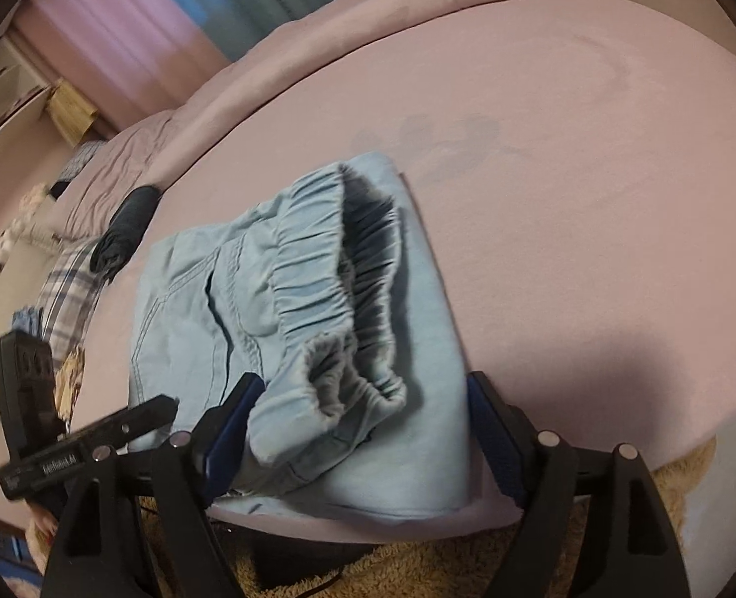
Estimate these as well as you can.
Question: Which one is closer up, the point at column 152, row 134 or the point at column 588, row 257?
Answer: The point at column 588, row 257

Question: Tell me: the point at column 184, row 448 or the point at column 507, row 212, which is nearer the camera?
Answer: The point at column 184, row 448

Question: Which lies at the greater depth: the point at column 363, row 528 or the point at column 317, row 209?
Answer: The point at column 317, row 209

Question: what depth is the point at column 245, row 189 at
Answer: 30.6 cm

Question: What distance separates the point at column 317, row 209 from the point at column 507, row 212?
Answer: 8.5 cm

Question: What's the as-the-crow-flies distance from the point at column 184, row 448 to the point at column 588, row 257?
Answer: 14.7 cm

